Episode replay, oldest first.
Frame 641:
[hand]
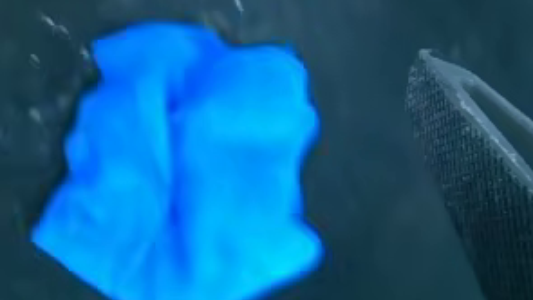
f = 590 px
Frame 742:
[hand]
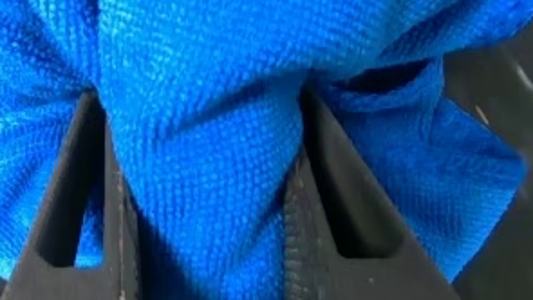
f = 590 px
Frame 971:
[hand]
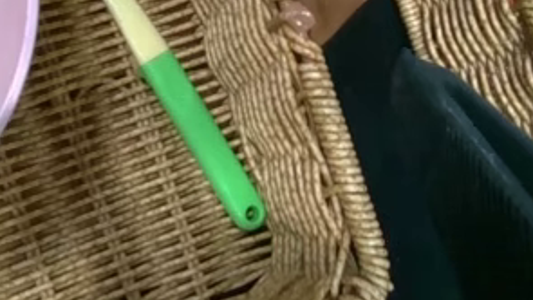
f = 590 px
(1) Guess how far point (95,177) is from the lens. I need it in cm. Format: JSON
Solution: {"result_cm": 21.8}
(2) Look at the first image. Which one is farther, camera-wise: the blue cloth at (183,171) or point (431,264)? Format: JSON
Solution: {"result": "point (431,264)"}
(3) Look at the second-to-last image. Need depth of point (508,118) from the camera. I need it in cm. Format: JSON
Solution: {"result_cm": 29.0}
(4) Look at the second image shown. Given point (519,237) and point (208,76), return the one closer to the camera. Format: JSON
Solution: {"result": "point (208,76)"}
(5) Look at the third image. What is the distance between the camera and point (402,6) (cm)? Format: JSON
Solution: {"result_cm": 28.4}
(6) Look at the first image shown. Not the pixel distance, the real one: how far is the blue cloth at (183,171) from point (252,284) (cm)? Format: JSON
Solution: {"result_cm": 6.9}
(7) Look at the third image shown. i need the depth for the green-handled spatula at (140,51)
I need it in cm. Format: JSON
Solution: {"result_cm": 21.9}
